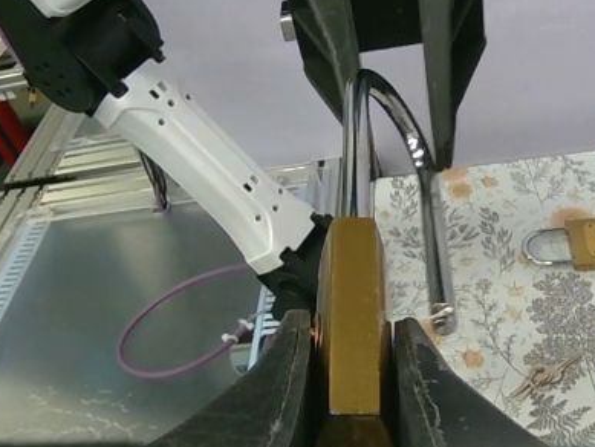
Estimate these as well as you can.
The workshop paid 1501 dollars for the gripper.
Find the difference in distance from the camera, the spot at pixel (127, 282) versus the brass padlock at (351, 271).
71.1 centimetres
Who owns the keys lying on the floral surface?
The photo can't tell me that.
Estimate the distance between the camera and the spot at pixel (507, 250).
71.1 centimetres
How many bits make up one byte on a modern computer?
Eight.
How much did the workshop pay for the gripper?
1501 dollars.
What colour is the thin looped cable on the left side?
Purple.
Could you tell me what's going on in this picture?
A gripper holds a padlock with its shackle open while a second robot arm's gripper reaches in from above, over a surface with a floral covering where another padlock and some keys lie.
